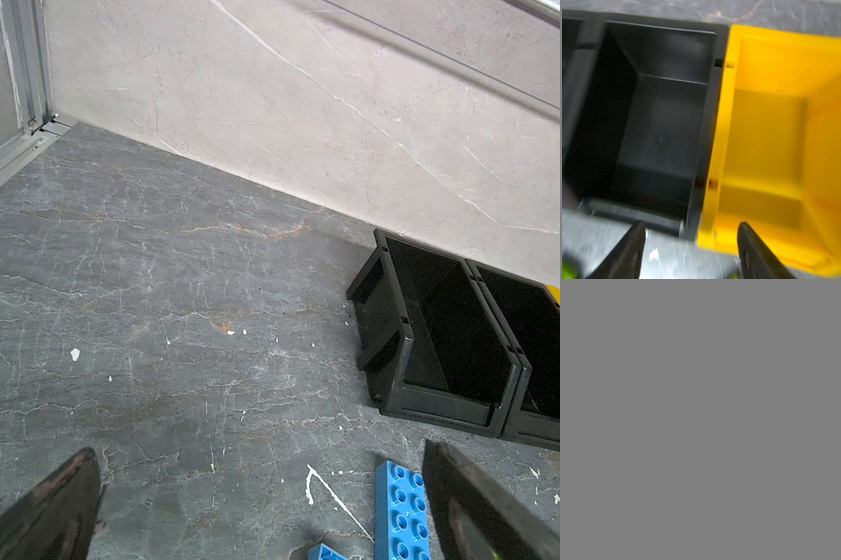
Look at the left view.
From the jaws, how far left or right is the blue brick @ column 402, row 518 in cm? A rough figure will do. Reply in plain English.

The left-right offset of the blue brick @ column 402, row 518 with respect to the end effector is 10 centimeters to the right.

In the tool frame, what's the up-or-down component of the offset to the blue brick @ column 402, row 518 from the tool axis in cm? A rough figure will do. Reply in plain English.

To line the gripper up with the blue brick @ column 402, row 518 in its own frame, it must move 17 centimeters down.

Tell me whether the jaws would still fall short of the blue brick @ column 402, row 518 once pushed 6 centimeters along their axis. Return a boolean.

True

